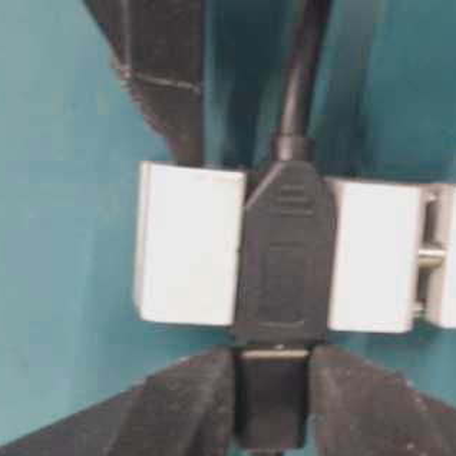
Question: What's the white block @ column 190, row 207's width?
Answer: roughly 15 millimeters

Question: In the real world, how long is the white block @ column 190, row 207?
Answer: Roughly 23 millimeters.

